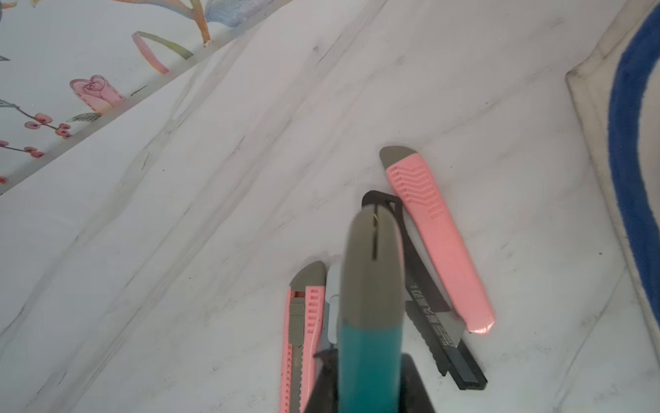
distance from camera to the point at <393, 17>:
32.4 centimeters
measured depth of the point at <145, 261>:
38.5 centimeters
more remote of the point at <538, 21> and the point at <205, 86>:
the point at <205, 86>
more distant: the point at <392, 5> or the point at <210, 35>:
the point at <210, 35>
